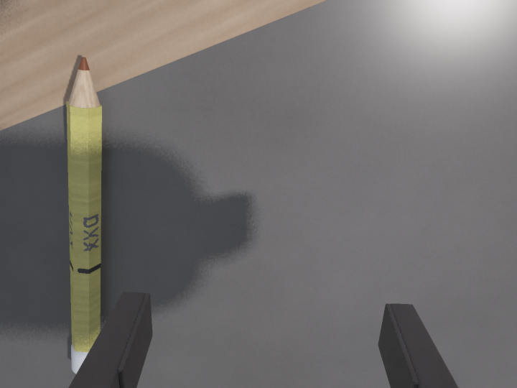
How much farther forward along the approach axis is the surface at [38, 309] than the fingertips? 6.6 cm.
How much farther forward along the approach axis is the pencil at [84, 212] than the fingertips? 5.8 cm.
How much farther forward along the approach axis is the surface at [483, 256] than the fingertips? 7.0 cm.
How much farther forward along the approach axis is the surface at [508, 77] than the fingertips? 7.1 cm.
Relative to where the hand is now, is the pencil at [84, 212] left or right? Left.
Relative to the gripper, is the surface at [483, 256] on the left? No.
